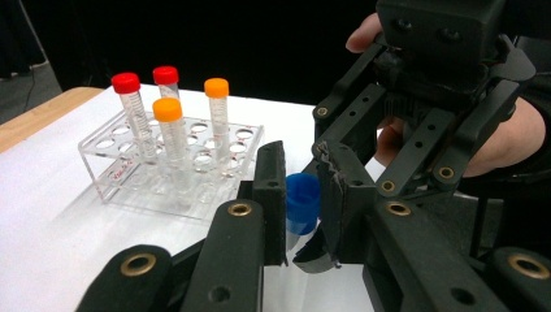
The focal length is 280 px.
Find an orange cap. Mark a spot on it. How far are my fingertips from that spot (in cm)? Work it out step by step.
Where the fingertips would meet: pixel (299, 175), depth: about 11.4 cm
Orange cap: pixel (166, 107), depth: about 21.4 cm
Forward = object depth - fingertip depth = 21.4 - 11.4 = 10.0 cm
Right of the fingertips: about -9.2 cm
Down from the fingertips: about -4.5 cm
Straight-line distance = sqrt(forward^2 + right^2 + down^2) = sqrt(10.0^2 + (-9.2)^2 + (-4.5)^2) = 14.3 cm
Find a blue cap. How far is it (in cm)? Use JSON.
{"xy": [303, 183], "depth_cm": 10.6}
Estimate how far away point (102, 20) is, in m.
1.14
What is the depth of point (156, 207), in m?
0.29
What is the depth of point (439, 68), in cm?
13.3
